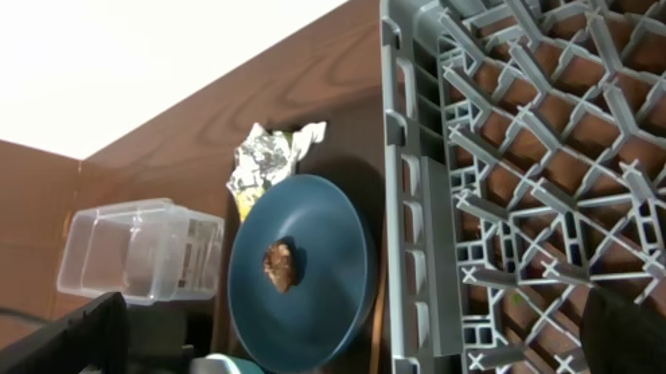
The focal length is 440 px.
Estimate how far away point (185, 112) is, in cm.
79.5
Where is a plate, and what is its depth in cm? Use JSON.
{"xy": [324, 279], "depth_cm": 47.9}
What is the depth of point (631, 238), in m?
0.307
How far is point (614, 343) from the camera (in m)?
0.082
